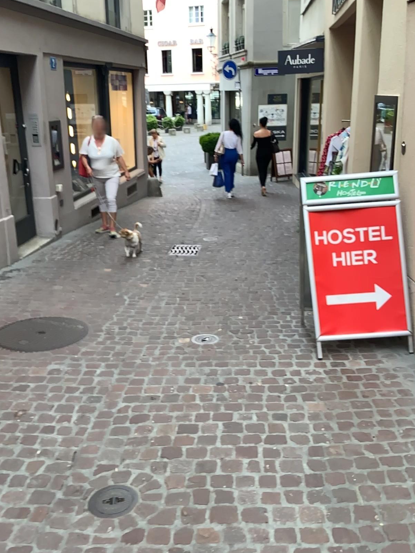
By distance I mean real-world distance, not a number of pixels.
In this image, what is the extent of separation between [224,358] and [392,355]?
1.10 metres

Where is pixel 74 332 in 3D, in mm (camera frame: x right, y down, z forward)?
(-1021, 429, 4250)

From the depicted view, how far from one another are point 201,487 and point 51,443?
84cm

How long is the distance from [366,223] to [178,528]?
2.35 metres

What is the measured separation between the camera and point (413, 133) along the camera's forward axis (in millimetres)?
3593

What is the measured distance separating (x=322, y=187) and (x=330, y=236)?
0.34m

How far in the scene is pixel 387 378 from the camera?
330 centimetres

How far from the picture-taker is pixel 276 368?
3542 millimetres

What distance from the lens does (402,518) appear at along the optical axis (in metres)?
2.15

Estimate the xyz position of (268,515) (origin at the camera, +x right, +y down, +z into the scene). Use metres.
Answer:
(0.24, 0.94, 2.22)

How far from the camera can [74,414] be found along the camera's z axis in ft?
9.99

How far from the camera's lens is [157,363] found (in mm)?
3692

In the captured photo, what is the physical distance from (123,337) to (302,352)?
1.33 meters

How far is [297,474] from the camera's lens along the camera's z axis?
2452mm

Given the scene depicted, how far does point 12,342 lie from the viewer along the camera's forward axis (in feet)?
13.2

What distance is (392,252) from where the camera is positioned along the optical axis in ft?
12.1

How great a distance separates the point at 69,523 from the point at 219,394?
121 cm

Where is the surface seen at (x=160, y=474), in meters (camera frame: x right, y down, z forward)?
(-0.21, 0.89, 2.51)
